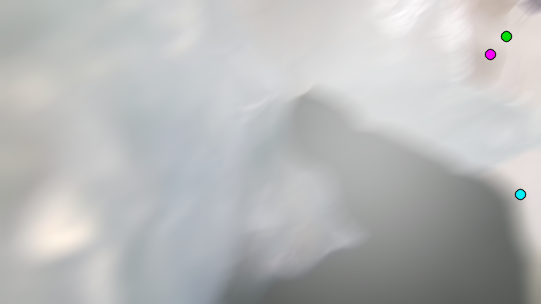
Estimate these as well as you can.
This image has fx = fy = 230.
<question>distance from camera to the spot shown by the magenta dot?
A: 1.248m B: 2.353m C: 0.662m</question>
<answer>C: 0.662m</answer>
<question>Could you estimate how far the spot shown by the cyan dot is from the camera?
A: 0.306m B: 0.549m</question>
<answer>B: 0.549m</answer>
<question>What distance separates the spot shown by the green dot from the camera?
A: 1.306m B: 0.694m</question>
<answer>B: 0.694m</answer>
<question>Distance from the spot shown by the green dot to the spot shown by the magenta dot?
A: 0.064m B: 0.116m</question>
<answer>B: 0.116m</answer>
